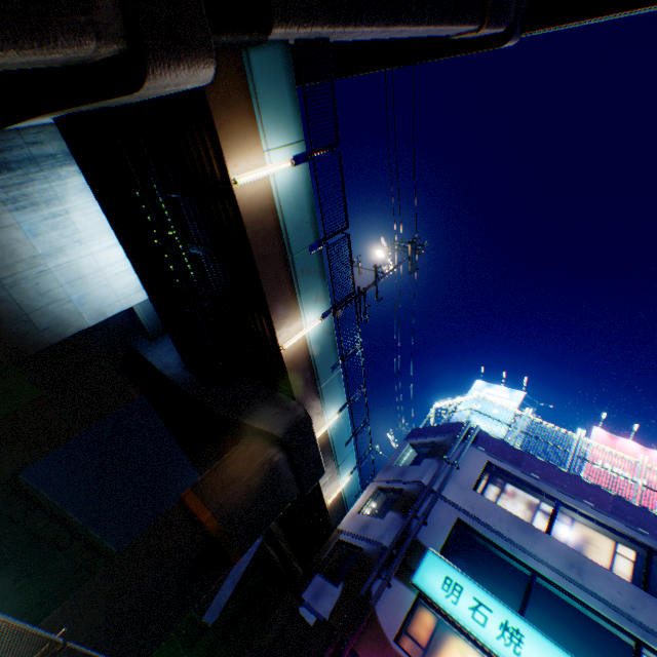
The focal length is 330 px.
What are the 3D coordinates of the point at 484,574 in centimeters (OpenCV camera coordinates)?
(559, 883, 1180)

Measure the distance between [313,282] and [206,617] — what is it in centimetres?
4049

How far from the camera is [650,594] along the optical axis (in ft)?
33.7

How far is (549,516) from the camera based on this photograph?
1248 centimetres

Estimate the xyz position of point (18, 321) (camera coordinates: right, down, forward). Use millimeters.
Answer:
(-11667, -252, 12383)

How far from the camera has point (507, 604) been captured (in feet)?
36.3

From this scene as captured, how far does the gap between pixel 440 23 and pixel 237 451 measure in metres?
15.7

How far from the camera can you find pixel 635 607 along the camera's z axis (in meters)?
10.1

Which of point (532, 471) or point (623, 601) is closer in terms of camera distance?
point (623, 601)

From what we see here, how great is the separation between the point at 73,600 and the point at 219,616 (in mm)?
30888

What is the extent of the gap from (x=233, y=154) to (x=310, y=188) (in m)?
2.57

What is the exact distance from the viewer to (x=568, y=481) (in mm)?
13312

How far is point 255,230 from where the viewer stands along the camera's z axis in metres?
8.56

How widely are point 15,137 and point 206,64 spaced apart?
9745mm

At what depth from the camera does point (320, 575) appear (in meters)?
13.5

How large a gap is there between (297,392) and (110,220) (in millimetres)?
8384

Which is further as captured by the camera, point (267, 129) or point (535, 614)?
point (535, 614)

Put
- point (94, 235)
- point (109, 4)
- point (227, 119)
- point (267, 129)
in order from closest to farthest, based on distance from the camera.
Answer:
1. point (109, 4)
2. point (227, 119)
3. point (267, 129)
4. point (94, 235)

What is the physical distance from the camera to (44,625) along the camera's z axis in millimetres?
8086

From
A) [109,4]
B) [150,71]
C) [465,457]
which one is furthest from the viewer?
[465,457]

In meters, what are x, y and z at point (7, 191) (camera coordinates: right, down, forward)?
(-10.88, -4.65, 11.14)

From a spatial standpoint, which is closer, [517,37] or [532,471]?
[532,471]

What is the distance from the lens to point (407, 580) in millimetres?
11430
